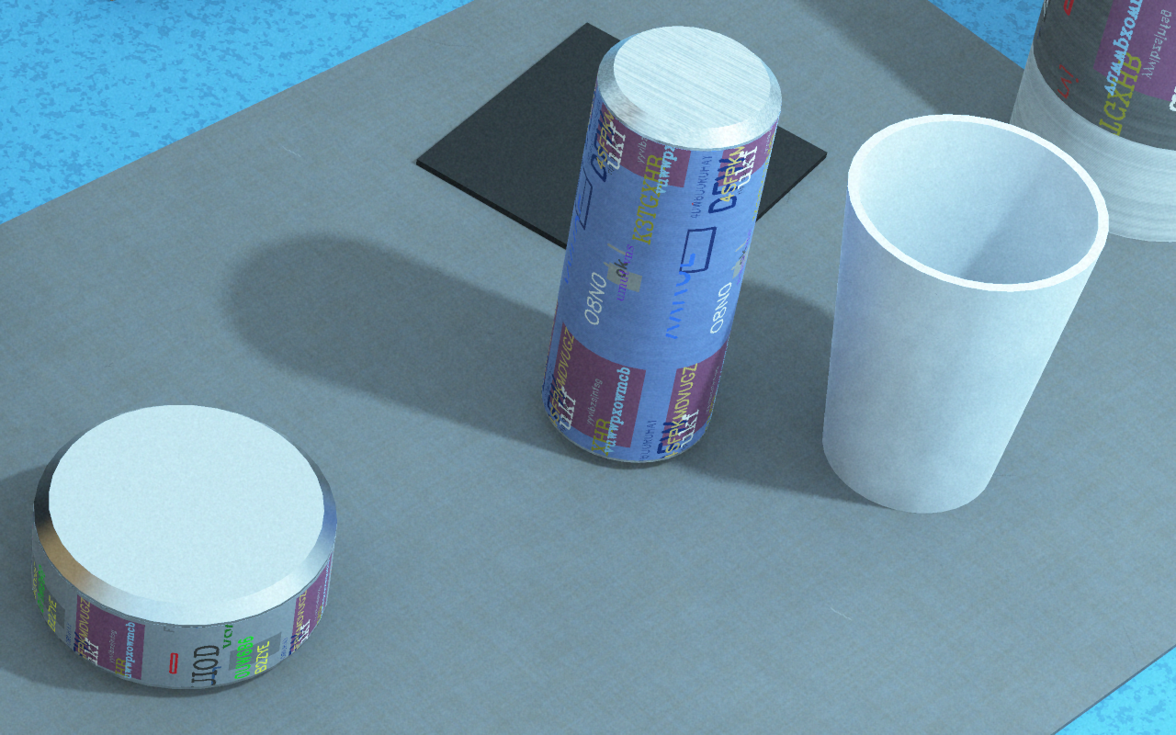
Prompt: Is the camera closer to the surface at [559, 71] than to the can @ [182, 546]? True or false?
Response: False.

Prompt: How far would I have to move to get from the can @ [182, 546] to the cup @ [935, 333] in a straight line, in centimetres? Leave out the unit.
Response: 22

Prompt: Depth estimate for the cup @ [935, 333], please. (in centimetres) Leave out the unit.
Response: 101

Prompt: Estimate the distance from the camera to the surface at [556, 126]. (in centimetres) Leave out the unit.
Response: 118

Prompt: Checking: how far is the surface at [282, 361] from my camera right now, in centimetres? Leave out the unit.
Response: 109

